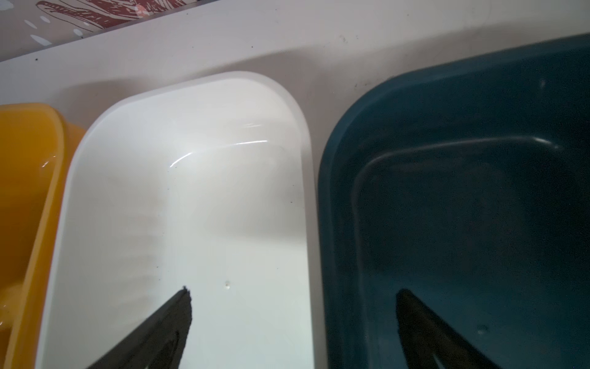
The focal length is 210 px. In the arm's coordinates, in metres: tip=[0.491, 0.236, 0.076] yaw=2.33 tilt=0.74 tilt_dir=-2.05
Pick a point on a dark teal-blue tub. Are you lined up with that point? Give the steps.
Dark teal-blue tub: pixel (453, 183)
Spot straight below the gripper: (314, 275)
Gap right in the picture ≈ 0.092 m
Gap up in the picture ≈ 0.056 m
Picture right, in the arm's axes = (cos(yaw), sin(yaw)) = (cos(2.33), sin(2.33)) = (-0.688, 0.725)
Picture up, in the arm's axes = (-sin(yaw), cos(yaw)) = (-0.725, -0.688)
Move = gap right · picture right + gap up · picture up = 0.092 · (-0.688, 0.725) + 0.056 · (-0.725, -0.688) = (-0.104, 0.028) m
Goal = tip + move = (0.491, 0.236) + (-0.104, 0.028) = (0.387, 0.264) m
Distance to move = √((-0.104)² + 0.028²) = 0.108 m
Lined up (within 0.02 m)? 0.108 ≥ 0.02, so no
